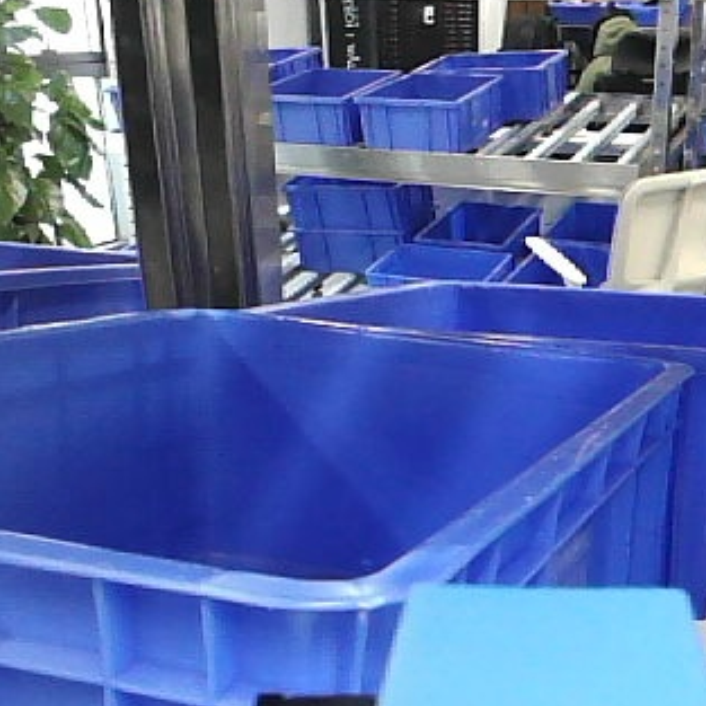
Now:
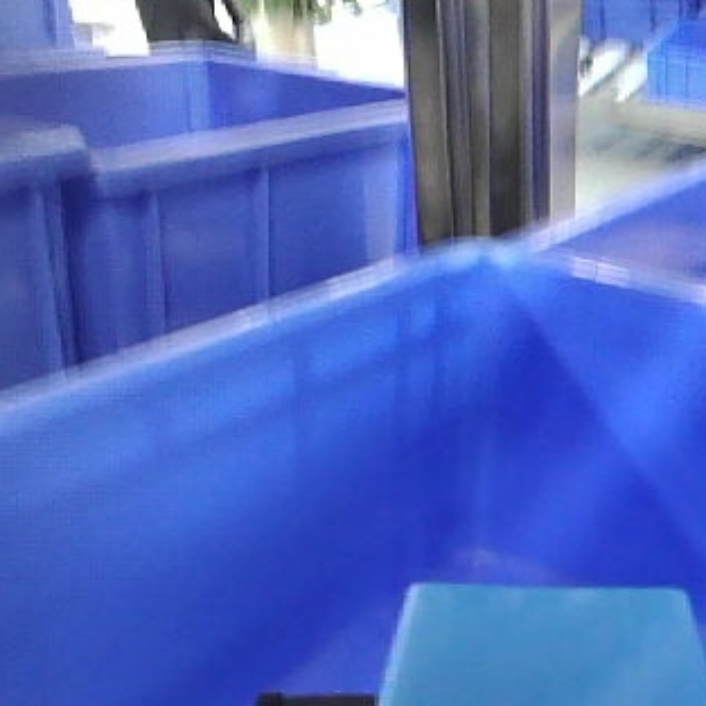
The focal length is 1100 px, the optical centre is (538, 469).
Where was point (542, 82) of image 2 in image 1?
[250, 228]
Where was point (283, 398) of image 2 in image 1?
[47, 386]
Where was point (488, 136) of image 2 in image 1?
[208, 273]
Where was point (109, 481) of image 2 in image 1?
out of view
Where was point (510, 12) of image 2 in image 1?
[220, 174]
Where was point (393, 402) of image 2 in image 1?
[134, 411]
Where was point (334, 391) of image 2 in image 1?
[87, 391]
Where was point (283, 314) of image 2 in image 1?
[46, 328]
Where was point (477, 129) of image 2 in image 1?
[198, 264]
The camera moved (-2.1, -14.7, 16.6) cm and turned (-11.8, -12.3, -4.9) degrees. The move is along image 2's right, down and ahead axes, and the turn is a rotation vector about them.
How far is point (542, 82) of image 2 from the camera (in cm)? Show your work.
In image 1: (250, 228)
Lens distortion: small
Corrected for the turn = (250, 228) rotated by (11.8, 12.3, 4.9) degrees = (514, -28)
Parallax in y = -28 - 82 = -110 px
Pixels from centre = -28 - 469 = -497 px
Depth = (focal length * move down - pixels from centre * move ahead) / parallax = (1100 * (-14.7) - (-497) * 16.6) / (-110) = (-16170 - (-8250.2)) / (-110) = -7919.8 / (-110) = 72.0 cm
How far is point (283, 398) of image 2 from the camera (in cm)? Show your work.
In image 1: (47, 386)
Lens distortion: small
Corrected for the turn = (47, 386) rotated by (11.8, 12.3, 4.9) degrees = (314, 133)
Parallax in y = 133 - 398 = -265 px
Pixels from centre = 133 - 469 = -336 px
Depth = (focal length * move down - pixels from centre * move ahead) / parallax = (1100 * (-14.7) - (-336) * 16.6) / (-265) = (-16170 - (-5577.6)) / (-265) = -10592.4 / (-265) = 40.0 cm
